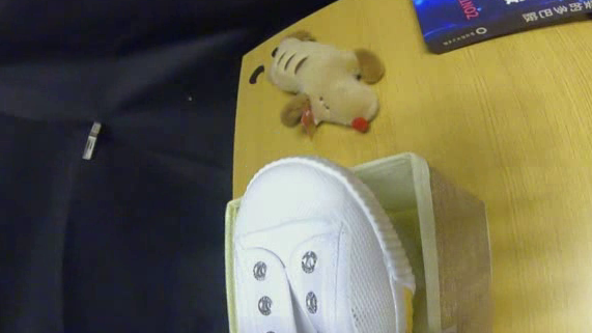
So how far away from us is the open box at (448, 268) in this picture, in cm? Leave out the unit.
19.7
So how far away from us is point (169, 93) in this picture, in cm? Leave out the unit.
90.5
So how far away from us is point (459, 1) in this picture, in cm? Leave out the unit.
36.9
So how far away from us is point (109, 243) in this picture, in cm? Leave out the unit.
74.3
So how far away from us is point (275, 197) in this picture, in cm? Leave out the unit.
16.0
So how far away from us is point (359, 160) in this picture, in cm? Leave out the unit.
46.4
